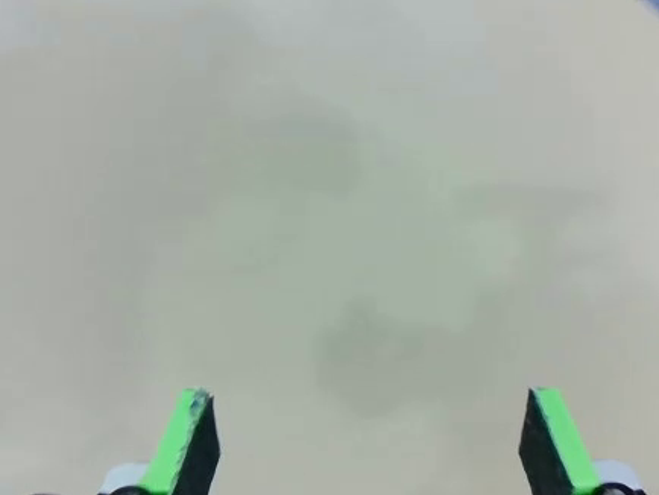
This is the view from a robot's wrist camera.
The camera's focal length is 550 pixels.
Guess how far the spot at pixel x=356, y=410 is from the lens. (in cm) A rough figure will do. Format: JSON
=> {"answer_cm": 28}
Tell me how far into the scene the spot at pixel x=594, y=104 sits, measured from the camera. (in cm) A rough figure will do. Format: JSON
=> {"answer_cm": 31}
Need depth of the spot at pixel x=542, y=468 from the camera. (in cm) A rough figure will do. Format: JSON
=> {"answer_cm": 11}
